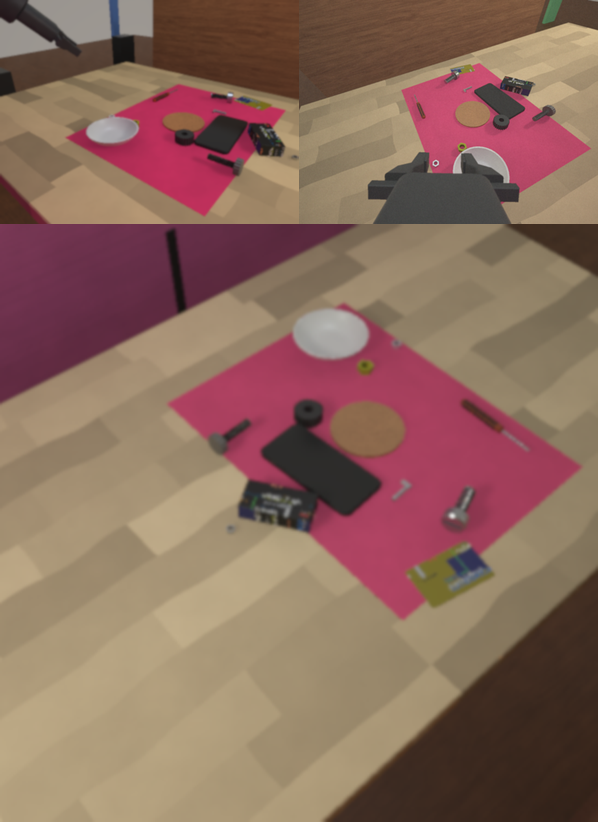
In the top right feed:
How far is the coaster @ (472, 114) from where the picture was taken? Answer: Close to 396 millimetres.
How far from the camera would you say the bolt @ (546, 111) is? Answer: Estimated at 360 millimetres.
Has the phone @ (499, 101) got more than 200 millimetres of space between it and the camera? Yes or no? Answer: yes
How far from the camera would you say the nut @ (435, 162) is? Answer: Roughly 316 millimetres from the viewpoint.
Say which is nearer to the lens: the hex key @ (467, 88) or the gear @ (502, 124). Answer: Pretty sure it's the gear.
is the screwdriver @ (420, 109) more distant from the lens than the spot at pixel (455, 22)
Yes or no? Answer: no
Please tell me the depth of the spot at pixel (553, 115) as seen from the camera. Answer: About 374 millimetres from the camera.
